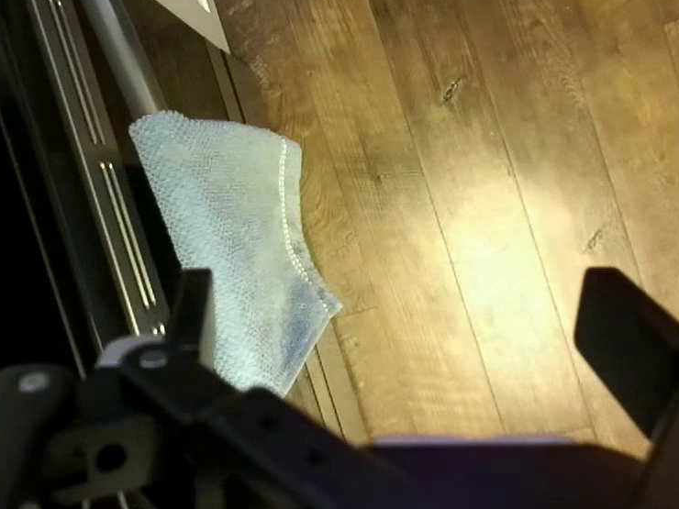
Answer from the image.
How far are the spot at pixel x=595, y=79 and the spot at pixel x=401, y=206 from each other?
A) 0.4 metres B) 0.8 metres
A)
How far are the spot at pixel x=607, y=311 and the spot at pixel x=496, y=221 from each other?
A) 1.1 metres B) 8.4 metres C) 2.2 metres D) 4.3 metres
A)
How far are the spot at pixel x=231, y=167 and the spot at pixel x=669, y=3 from each other?
A) 1.0 metres B) 0.6 metres C) 1.6 metres
A)
camera to the spot at pixel x=595, y=79 distance pls
A) 1.2 metres B) 0.6 metres C) 0.2 metres D) 0.3 metres
A)
Give the depth of the spot at pixel x=375, y=307 relative to the camera.
A) 0.9 metres B) 1.9 metres C) 2.7 metres D) 1.3 metres
D)
